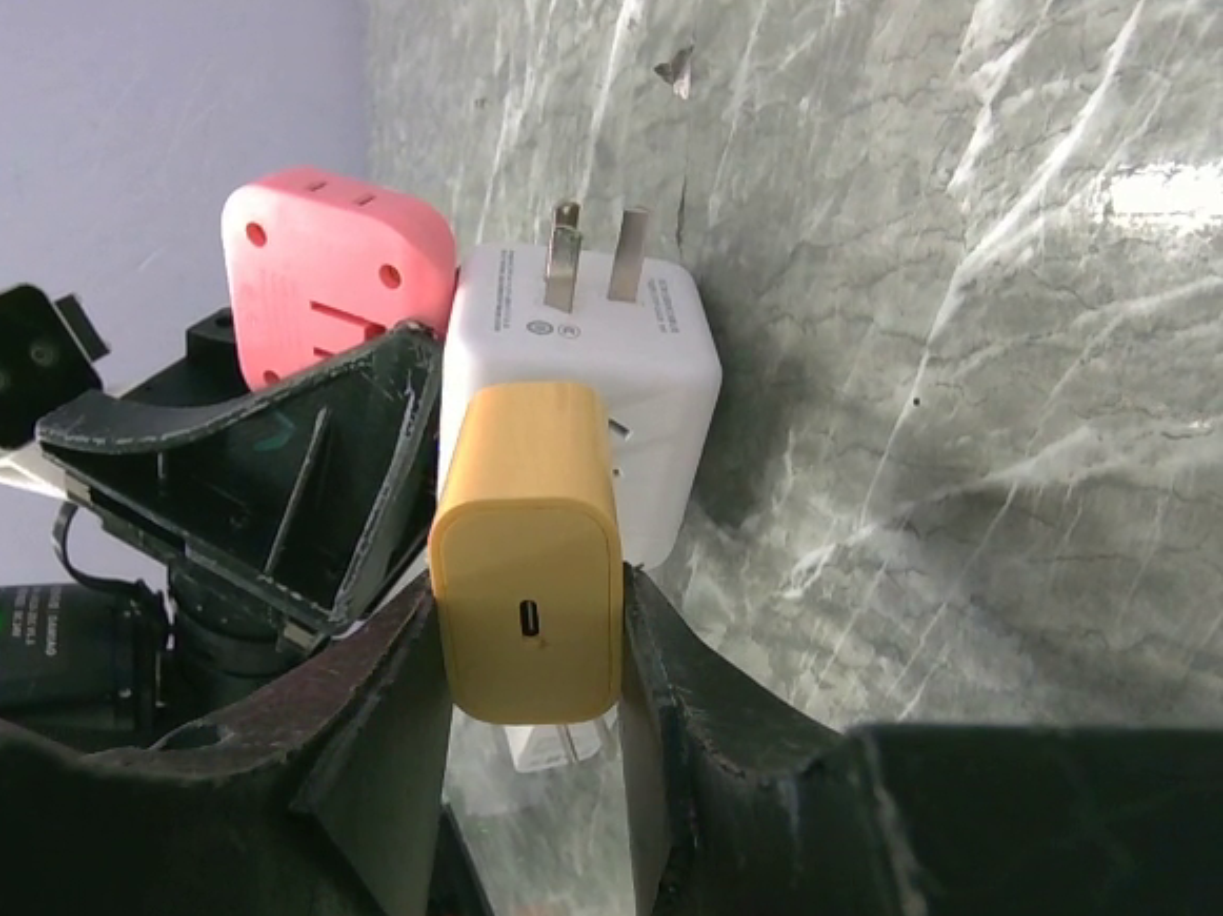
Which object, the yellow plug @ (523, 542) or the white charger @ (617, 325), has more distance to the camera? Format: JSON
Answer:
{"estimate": "white charger"}
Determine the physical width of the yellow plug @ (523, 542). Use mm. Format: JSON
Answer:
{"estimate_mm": 27}
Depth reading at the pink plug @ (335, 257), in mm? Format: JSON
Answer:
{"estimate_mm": 186}
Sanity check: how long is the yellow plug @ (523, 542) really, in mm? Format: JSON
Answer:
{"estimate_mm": 58}
